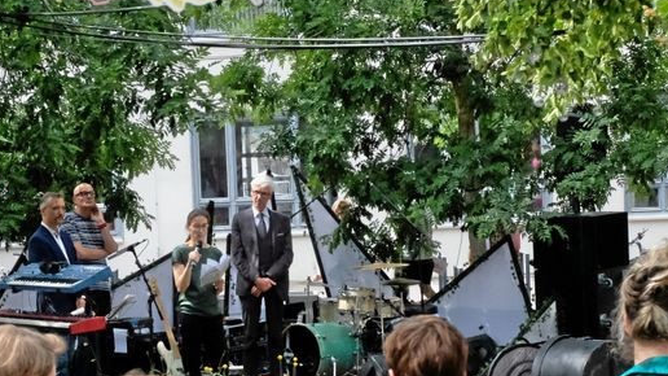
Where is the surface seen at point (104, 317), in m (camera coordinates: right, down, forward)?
(-1.71, 0.96, 11.81)

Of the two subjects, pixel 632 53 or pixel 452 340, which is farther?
pixel 632 53

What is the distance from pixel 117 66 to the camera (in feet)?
51.4

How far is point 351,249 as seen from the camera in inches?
661

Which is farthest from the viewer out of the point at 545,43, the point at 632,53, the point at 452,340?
the point at 632,53

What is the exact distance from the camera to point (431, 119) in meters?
17.7

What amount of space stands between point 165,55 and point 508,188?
363 centimetres

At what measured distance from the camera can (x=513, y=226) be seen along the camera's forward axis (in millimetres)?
15460

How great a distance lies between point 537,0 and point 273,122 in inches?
306

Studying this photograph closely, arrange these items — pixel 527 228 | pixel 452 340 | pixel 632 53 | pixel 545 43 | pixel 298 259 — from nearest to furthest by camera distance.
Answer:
pixel 452 340 → pixel 545 43 → pixel 527 228 → pixel 632 53 → pixel 298 259

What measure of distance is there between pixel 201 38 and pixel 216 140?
12531mm

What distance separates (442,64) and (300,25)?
159cm

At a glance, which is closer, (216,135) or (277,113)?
(277,113)

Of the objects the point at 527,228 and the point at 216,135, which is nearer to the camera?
the point at 527,228

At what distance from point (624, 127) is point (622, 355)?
13150mm

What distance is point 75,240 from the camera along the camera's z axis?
41.8 ft

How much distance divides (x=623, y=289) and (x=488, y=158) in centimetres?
1247

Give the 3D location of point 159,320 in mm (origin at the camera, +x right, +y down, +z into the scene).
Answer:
(-1608, 1226, 14721)

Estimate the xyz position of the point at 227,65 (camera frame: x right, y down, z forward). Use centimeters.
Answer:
(-124, -141, 1847)

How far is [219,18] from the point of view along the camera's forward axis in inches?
738

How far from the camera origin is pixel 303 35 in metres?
17.2

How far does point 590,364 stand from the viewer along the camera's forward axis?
12.2 m

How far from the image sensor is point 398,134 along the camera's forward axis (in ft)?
57.5
